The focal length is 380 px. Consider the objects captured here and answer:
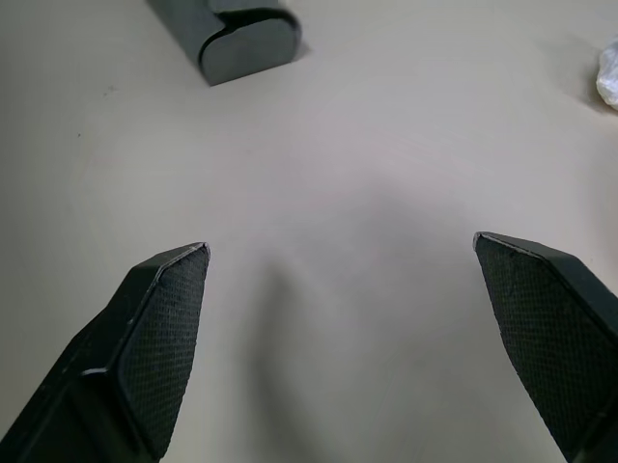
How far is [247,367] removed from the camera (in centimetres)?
12.5

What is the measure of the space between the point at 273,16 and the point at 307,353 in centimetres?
17.2

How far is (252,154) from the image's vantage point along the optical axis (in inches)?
7.11

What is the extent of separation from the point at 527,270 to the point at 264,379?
0.09m

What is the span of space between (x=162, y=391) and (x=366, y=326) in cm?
8.2

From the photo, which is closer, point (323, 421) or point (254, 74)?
point (323, 421)

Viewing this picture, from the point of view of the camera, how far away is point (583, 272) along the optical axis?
0.223 feet

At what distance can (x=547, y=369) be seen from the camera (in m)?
0.07

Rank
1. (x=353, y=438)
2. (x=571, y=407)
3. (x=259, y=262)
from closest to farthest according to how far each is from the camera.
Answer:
(x=571, y=407) → (x=353, y=438) → (x=259, y=262)

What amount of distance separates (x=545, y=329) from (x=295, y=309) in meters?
0.08

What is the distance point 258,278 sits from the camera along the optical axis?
14.4cm

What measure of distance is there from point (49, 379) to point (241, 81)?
0.624 feet

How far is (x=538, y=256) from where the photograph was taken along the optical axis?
2.94 inches

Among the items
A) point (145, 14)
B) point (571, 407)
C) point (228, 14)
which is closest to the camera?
point (571, 407)

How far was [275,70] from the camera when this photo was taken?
22.1cm

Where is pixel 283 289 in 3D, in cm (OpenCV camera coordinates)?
(-0.8, 2.2, 14.3)

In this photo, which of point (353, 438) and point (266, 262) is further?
point (266, 262)

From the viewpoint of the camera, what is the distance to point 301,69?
0.22 m

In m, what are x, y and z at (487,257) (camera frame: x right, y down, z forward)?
(0.046, 0.007, 0.094)

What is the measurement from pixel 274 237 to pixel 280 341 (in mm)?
43

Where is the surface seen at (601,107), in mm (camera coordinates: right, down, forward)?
(172, -71, 219)

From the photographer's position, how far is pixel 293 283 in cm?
14.5

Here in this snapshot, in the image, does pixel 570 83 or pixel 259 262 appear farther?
pixel 570 83
